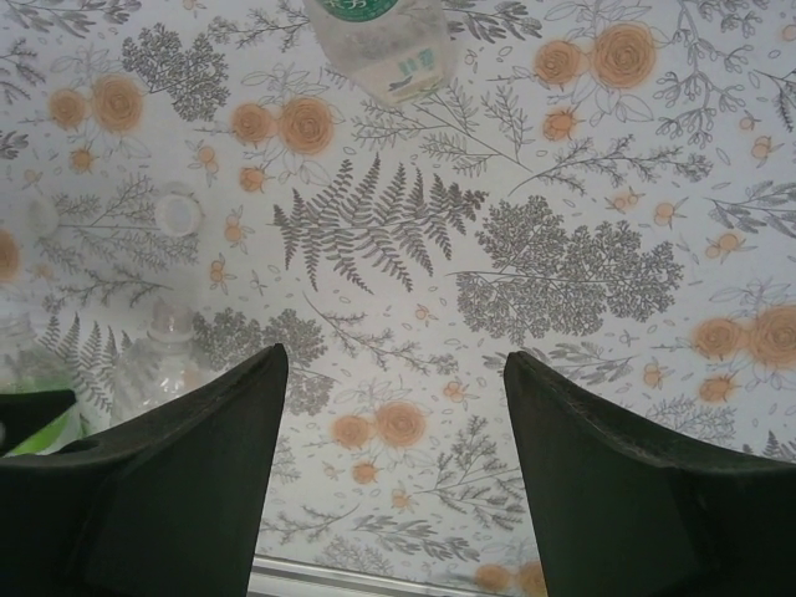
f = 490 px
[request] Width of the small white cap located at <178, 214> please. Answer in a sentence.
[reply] I'd say 39 millimetres.
